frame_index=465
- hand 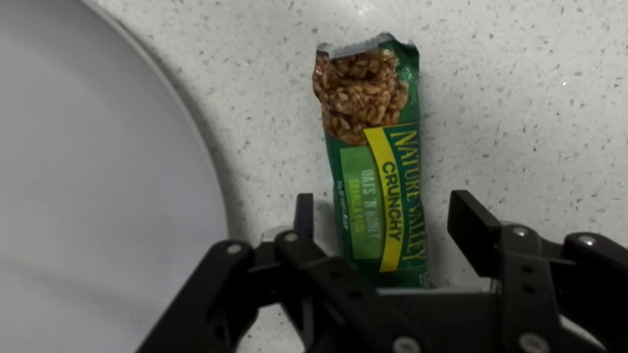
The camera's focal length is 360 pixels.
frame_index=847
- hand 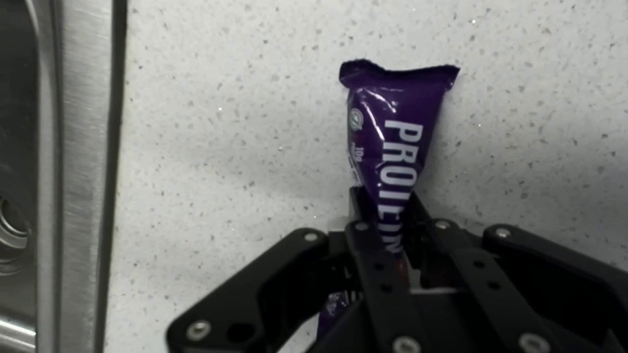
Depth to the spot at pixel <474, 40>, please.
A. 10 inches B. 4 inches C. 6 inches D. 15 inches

C.

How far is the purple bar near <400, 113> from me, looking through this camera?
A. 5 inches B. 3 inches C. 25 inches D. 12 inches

A.

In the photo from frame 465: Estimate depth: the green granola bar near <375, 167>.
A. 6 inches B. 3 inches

A.

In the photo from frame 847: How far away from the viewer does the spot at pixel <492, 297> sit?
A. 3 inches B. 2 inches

A.

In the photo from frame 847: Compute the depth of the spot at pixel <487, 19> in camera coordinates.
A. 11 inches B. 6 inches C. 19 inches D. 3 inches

B.

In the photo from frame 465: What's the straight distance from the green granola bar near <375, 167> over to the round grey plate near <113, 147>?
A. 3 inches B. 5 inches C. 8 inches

B.

